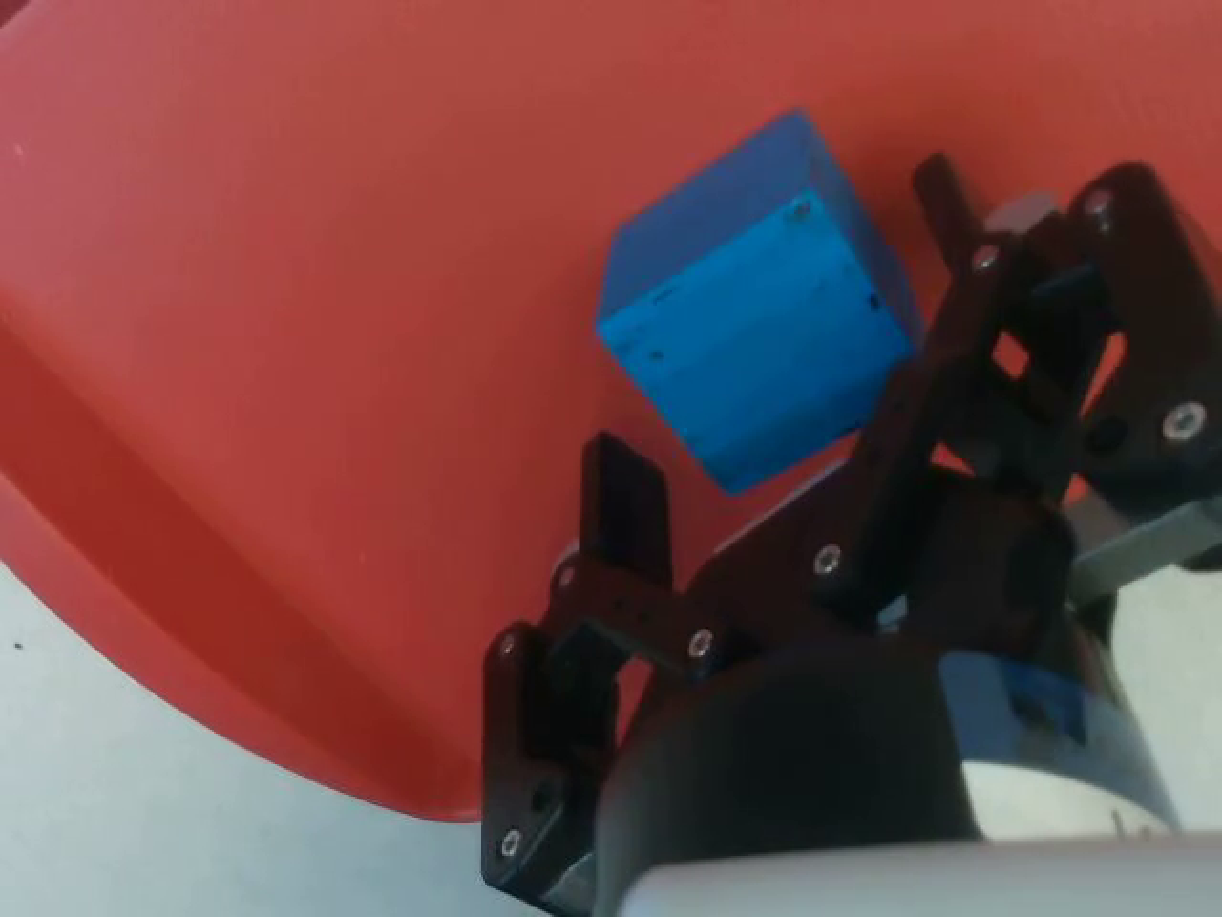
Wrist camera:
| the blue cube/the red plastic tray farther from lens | red plastic tray |
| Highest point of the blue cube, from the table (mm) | 57 |
